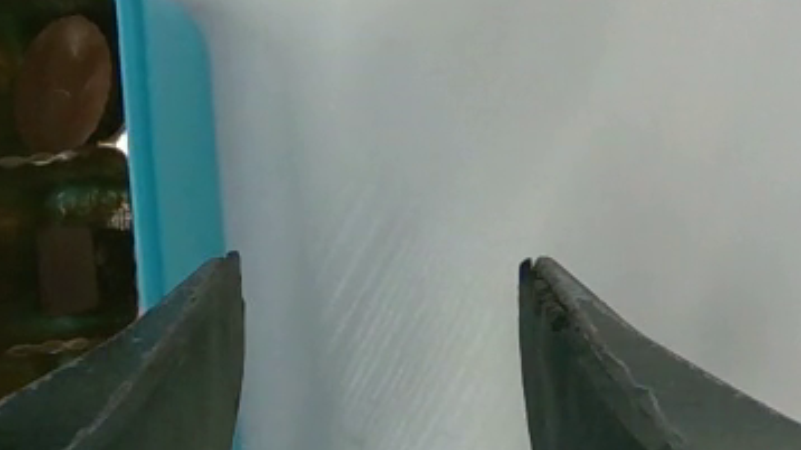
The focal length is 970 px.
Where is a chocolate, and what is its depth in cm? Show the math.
Position in the image: (61, 95)
Edge pixels: (63, 19), (63, 151)
Span in pixels = 151 - 19 = 132 px
True span ≈ 3.3 cm
Depth = focal length × true span / span in pixels = 970 × 3.3 / 132 = 24.2 cm
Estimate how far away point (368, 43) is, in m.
0.261
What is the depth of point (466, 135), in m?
0.256
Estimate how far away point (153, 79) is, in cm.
21.3
